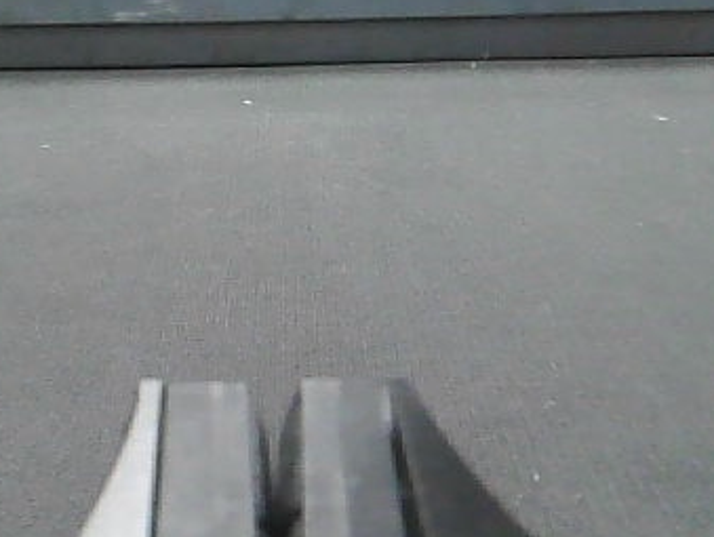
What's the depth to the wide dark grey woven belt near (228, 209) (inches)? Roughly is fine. 24in
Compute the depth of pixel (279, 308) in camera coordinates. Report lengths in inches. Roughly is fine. 19in
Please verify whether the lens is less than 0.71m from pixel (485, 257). Yep
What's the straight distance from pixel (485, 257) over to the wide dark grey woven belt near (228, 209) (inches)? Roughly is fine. 6in
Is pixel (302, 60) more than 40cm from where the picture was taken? Yep
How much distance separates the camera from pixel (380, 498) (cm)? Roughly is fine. 9cm
